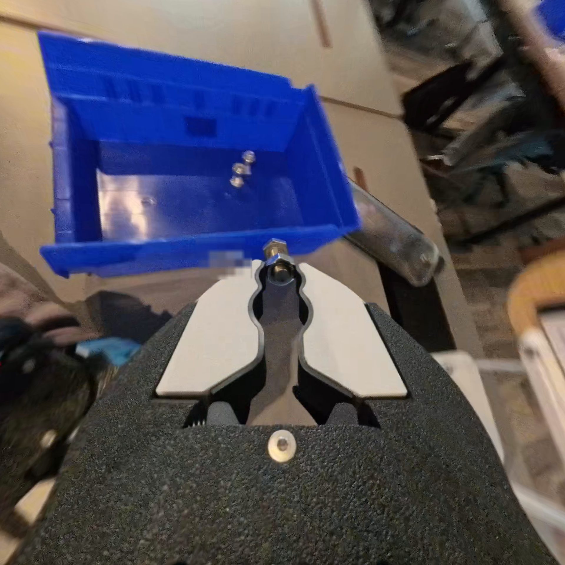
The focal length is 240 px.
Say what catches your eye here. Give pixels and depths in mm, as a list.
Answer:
- metal bar (394, 241): 394 mm
- blue bin (171, 254): 226 mm

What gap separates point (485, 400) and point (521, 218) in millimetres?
1664

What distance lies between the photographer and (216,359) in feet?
0.233

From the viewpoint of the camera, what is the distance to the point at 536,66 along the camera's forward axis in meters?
1.189

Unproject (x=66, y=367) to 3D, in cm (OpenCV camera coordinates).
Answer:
(-12.5, 4.9, 13.7)

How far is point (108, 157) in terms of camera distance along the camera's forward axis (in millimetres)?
297

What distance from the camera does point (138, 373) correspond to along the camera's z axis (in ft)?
0.220

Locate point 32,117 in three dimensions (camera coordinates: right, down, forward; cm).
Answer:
(-30.0, -19.8, 28.4)

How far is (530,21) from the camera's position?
3.778ft

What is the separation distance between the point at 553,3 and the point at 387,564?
88.73 inches

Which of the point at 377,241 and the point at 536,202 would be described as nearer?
the point at 377,241

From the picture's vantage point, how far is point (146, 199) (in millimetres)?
297

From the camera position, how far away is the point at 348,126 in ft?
1.545

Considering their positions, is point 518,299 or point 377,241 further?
point 377,241

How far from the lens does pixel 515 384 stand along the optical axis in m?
1.451

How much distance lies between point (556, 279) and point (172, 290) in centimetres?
37.3

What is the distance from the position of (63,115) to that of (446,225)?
2047 millimetres

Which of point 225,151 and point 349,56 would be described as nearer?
point 225,151
